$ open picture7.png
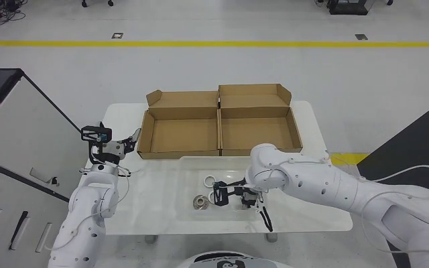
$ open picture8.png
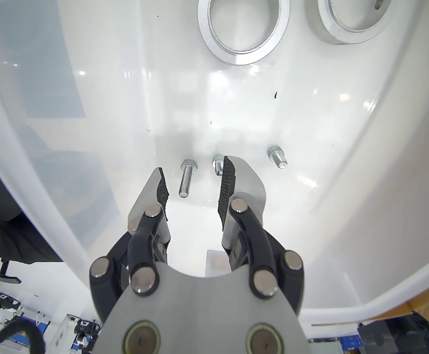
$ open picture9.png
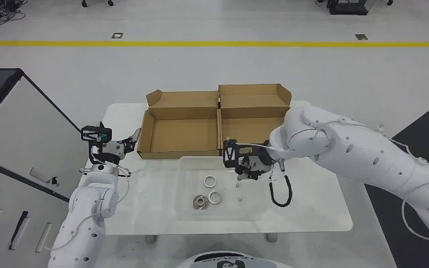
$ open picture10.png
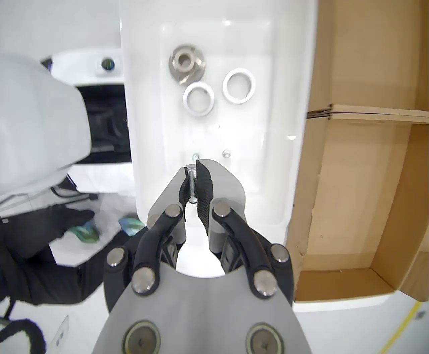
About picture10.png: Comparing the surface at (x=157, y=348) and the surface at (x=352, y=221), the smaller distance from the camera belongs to the surface at (x=157, y=348).
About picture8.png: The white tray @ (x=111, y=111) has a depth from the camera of thirteen centimetres.
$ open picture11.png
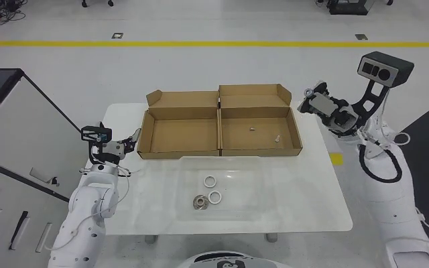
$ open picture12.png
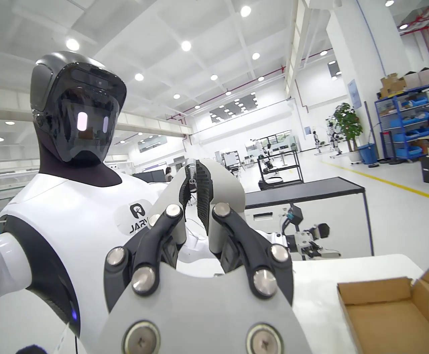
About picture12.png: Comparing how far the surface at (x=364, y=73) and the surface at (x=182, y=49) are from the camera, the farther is the surface at (x=182, y=49).
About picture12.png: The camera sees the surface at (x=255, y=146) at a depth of five hundred sixty centimetres.
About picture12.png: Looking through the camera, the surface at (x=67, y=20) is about two hundred thirty-four centimetres away.
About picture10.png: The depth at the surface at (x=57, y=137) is twenty-six centimetres.
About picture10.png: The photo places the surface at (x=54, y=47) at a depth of eighty-six centimetres.
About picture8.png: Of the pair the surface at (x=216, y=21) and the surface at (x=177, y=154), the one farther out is the surface at (x=177, y=154).
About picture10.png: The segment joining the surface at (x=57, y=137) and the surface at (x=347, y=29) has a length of forty-nine centimetres.
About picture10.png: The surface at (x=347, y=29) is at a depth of twenty-one centimetres.
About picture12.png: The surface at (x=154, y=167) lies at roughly six hundred eighteen centimetres from the camera.
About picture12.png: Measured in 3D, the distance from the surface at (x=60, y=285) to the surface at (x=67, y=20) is three hundred ninety-five centimetres.
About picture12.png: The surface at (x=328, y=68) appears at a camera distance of four hundred seventy centimetres.
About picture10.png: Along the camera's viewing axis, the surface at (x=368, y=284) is twenty-eight centimetres out.
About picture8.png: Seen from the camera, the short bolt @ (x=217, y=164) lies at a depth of fifteen centimetres.
